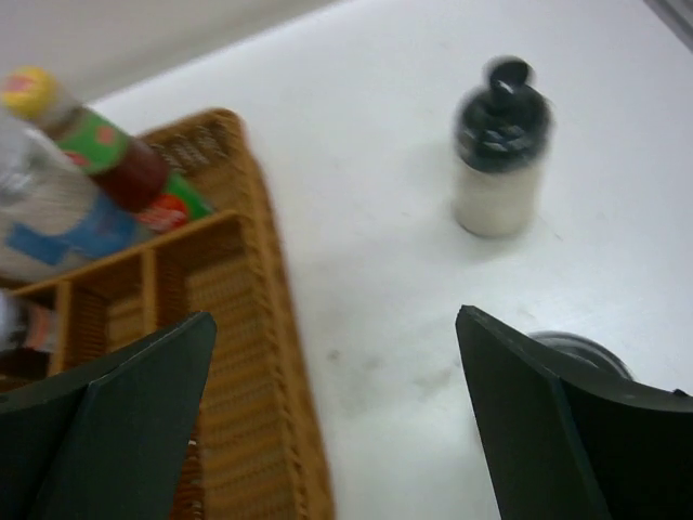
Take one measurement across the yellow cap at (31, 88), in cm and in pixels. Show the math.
Real size ≈ 3.2 cm
Opposite edges: (10, 111), (48, 72)
Size in the image = √((48 − 10)² + (111 − 72)²) = 54 px
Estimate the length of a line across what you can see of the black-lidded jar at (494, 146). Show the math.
Real size ≈ 5.5 cm
Opposite edges: (456, 146), (547, 146)
Size in the image = 547 − 456 = 91 px
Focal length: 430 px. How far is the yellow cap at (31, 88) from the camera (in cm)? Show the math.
Depth = focal length × real size ÷ size in the image = 430 × 3.2 ÷ 54 = 25.5 cm
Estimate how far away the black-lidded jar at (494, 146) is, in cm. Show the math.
Depth = focal length × real size ÷ size in the image = 430 × 5.5 ÷ 91 = 26.0 cm
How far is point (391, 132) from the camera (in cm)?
41.9
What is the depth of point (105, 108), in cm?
55.3
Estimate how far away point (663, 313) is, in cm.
29.5
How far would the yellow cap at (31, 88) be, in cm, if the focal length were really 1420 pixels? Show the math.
Depth = focal length × real size ÷ size in the image = 1420 × 3.2 ÷ 54 = 84.1 cm
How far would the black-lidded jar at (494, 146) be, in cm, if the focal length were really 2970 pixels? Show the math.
Depth = focal length × real size ÷ size in the image = 2970 × 5.5 ÷ 91 = 179.5 cm
